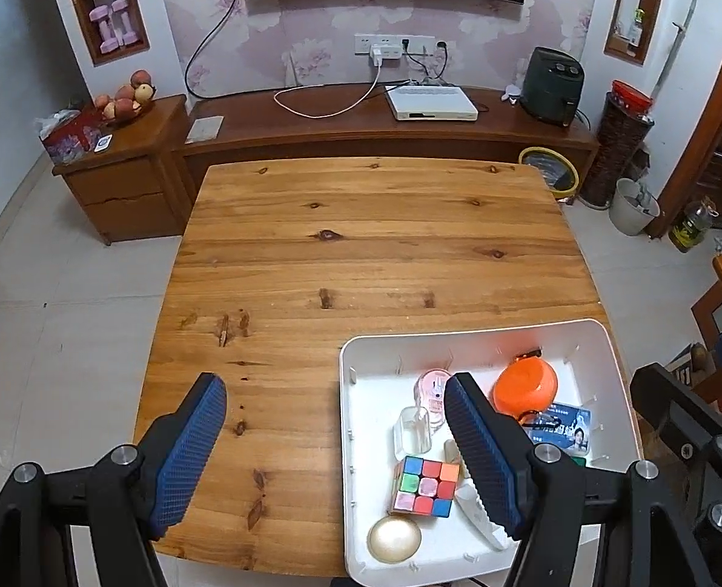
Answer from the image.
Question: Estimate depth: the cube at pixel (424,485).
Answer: 30.9 cm

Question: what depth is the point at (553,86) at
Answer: 116.4 cm

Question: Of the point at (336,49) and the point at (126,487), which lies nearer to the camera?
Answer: the point at (126,487)

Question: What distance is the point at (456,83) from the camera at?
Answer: 143.4 cm

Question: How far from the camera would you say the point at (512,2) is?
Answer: 104.7 cm

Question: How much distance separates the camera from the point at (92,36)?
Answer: 91.8 cm

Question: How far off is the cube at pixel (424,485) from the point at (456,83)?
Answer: 162.4 cm

